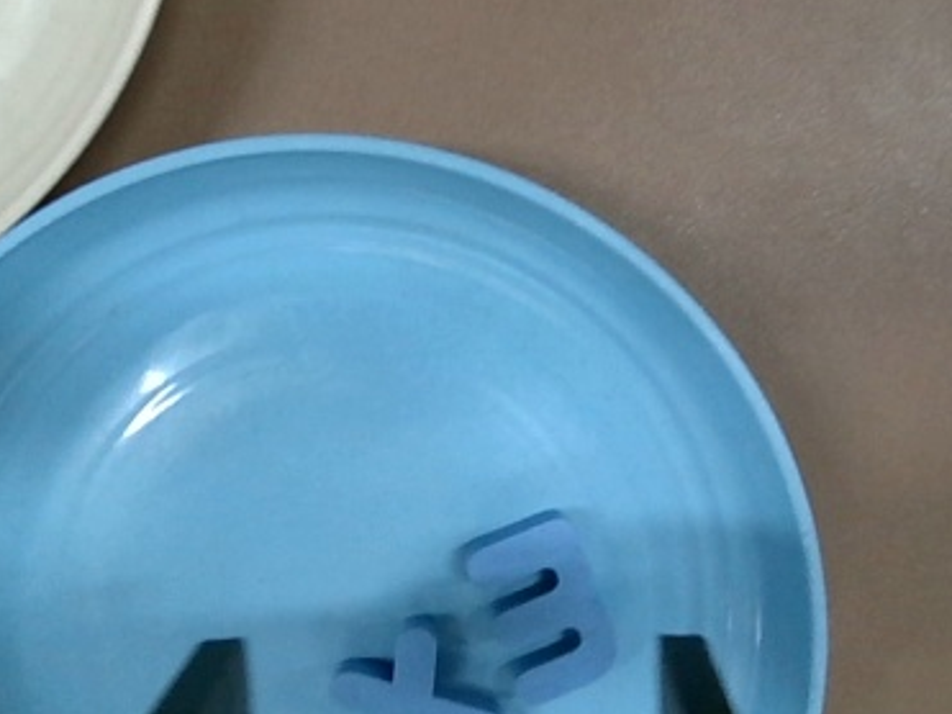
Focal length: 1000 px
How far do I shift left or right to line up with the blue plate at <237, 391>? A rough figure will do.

5 centimeters left or so.

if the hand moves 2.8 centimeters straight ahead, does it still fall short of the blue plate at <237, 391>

yep

